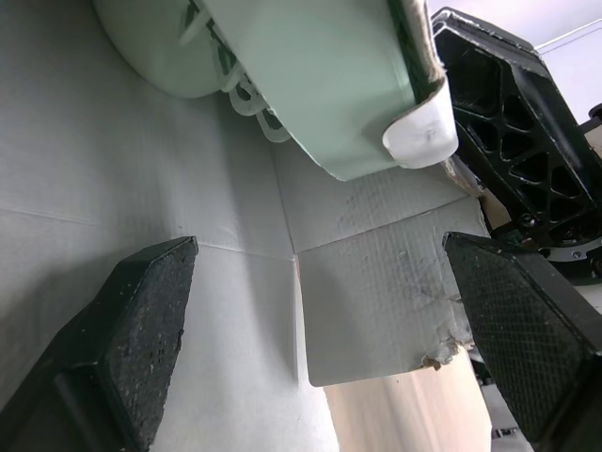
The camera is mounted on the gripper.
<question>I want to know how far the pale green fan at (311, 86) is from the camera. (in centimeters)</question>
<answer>~6.4 cm</answer>
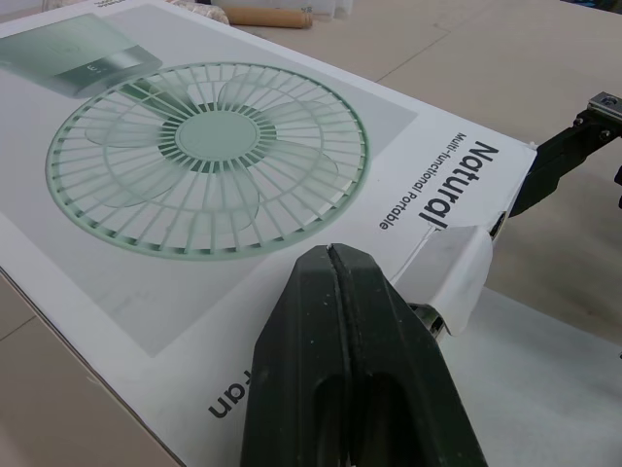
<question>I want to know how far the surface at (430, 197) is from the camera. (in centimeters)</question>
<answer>~12.3 cm</answer>
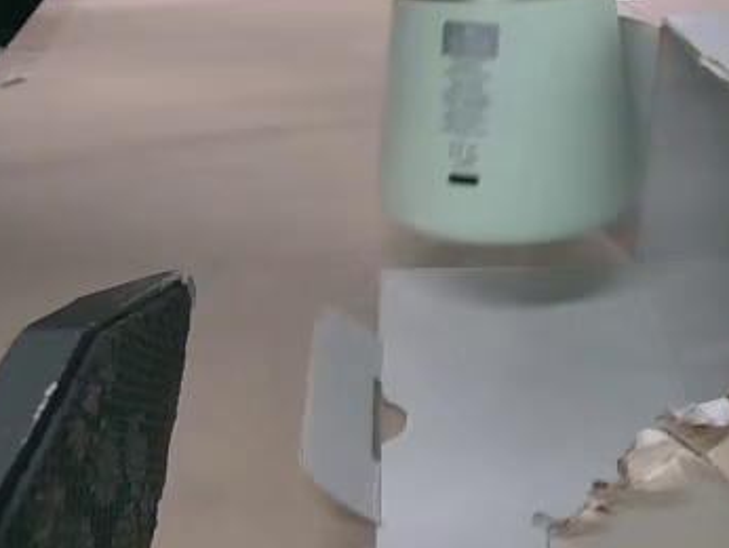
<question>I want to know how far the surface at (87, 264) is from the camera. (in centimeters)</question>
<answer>~29.2 cm</answer>
